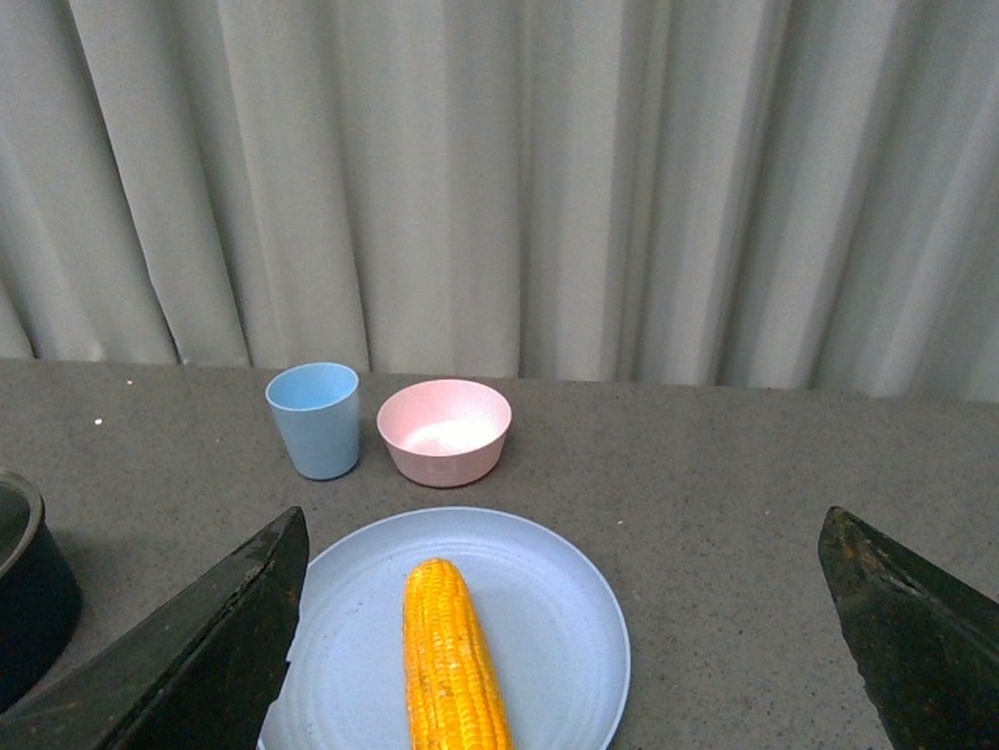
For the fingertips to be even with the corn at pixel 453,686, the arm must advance 13 centimetres.
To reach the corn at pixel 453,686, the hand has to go left.
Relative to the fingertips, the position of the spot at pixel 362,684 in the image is lower.
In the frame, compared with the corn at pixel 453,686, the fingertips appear higher.
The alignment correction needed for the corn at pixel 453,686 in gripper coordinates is 3 centimetres left and 23 centimetres down.
